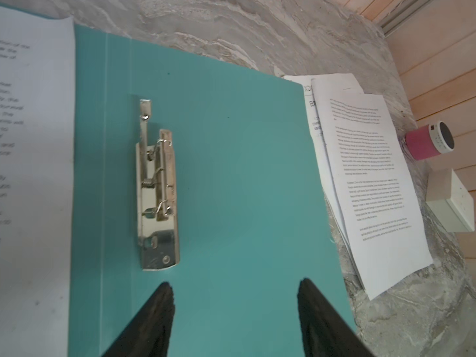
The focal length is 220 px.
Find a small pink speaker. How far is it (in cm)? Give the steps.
Pixel: (429, 141)
Opposite edges: (425, 126), (434, 155)
Apparent size = √((434 − 425)² + (155 − 126)²) = 30 px
True size ≈ 5.8 cm
Depth = focal length × true size ÷ apparent size = 220 × 5.8 ÷ 30 = 42.5 cm
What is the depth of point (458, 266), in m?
0.436
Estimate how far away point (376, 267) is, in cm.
30.3
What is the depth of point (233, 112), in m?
0.256
